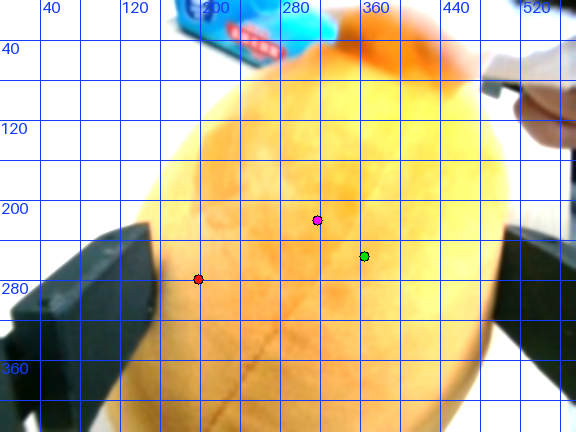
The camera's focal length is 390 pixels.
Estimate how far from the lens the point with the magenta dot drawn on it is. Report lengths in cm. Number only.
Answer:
8.1
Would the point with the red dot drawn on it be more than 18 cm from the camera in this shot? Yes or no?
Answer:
no
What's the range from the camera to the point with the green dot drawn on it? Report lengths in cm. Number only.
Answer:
7.9
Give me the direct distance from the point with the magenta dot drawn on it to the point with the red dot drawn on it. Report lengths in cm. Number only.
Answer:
2.8
